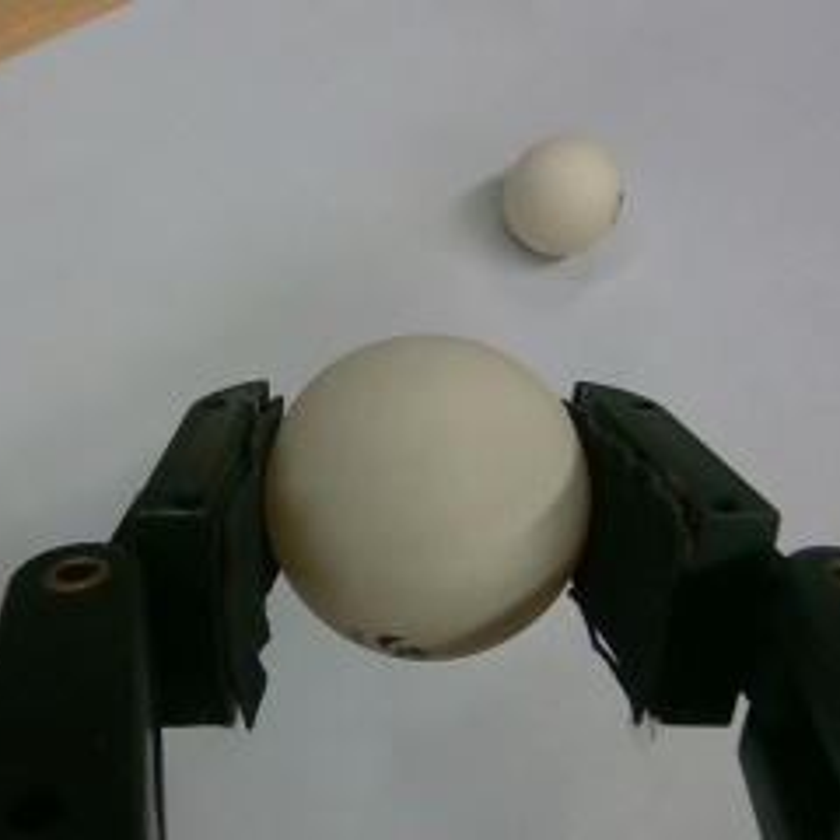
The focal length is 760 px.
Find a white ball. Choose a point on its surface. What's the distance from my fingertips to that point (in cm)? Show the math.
Where the fingertips would meet: pixel (414, 470), depth ≈ 11.4 cm
White ball: pixel (565, 183), depth ≈ 24.8 cm
Ahead = object depth - fingertip depth = 24.8 - 11.4 = 13.4 cm
Right of the fingertips ≈ 6.1 cm
Down from the fingertips ≈ -8.5 cm
Distance = √(ahead² + right² + down²) = √(13.4² + 6.1² + (-8.5)²) = 17.0 cm
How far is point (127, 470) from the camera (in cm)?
23.9
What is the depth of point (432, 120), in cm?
29.8
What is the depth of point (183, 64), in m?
0.300
